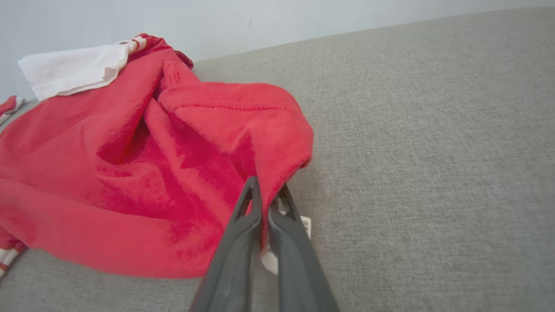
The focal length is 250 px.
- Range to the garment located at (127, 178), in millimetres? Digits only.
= 166
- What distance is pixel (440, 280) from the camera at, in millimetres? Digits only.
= 101
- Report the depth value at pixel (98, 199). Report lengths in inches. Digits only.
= 6.6
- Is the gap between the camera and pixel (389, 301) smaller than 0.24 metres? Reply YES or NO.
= YES.
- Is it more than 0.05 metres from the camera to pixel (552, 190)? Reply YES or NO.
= YES.
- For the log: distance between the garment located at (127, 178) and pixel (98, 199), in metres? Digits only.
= 0.026
